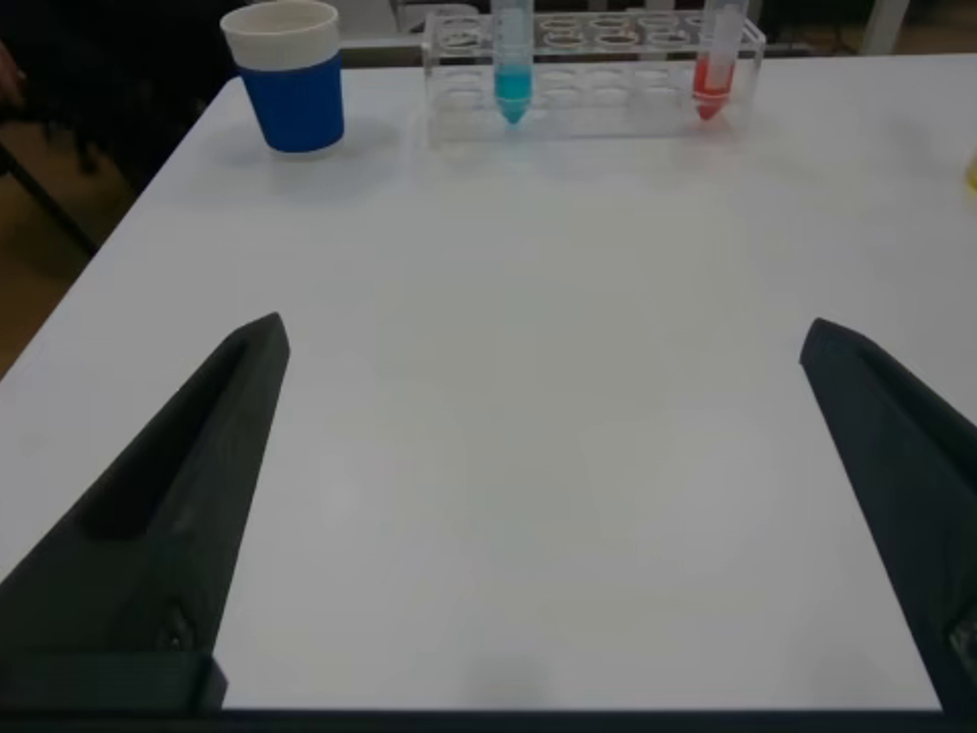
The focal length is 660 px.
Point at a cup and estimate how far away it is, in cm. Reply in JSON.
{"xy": [294, 53], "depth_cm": 42.5}
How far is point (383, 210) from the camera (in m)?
0.43
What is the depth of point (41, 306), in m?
1.54
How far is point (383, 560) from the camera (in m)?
0.25
